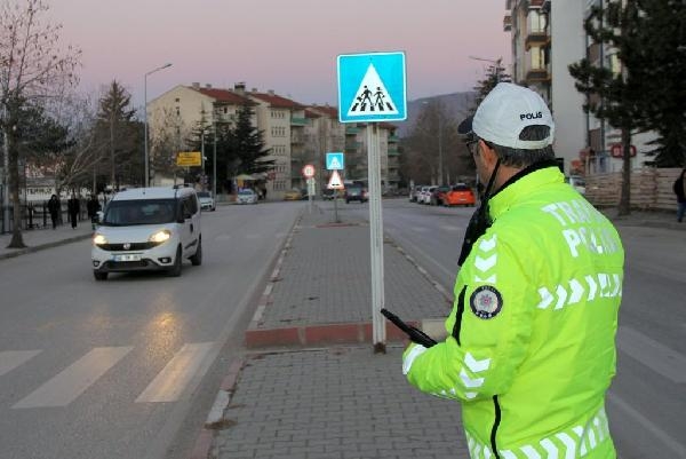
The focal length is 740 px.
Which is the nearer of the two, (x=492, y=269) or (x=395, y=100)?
(x=492, y=269)

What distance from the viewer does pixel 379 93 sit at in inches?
291

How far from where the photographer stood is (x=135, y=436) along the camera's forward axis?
5457 millimetres

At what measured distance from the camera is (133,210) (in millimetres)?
16672

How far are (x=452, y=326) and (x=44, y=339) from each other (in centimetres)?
852

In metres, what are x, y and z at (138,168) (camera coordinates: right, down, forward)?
(-20.16, -5.99, 73.00)

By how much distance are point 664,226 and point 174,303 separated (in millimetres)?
19174

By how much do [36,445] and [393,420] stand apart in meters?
2.58

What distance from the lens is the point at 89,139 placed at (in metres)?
48.4

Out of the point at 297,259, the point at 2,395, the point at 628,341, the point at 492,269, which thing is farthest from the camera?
the point at 297,259

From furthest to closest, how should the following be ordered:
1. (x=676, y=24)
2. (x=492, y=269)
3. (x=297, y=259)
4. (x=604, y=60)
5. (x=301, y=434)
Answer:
1. (x=604, y=60)
2. (x=676, y=24)
3. (x=297, y=259)
4. (x=301, y=434)
5. (x=492, y=269)

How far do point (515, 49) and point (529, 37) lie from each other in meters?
14.4

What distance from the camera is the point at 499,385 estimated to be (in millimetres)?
1919

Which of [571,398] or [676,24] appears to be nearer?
[571,398]

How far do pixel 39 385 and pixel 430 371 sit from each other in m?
6.09

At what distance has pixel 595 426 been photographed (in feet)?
6.80

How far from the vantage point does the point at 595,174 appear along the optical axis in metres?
44.1

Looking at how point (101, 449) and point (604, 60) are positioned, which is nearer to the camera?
point (101, 449)

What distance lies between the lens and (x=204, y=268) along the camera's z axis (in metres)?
17.4

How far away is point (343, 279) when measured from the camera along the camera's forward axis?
13.4m

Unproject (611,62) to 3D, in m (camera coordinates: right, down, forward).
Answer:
(15.60, -9.71, 43.00)

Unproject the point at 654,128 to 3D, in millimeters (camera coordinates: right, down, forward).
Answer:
(10954, -3537, 25984)

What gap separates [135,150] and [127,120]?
3.56 meters
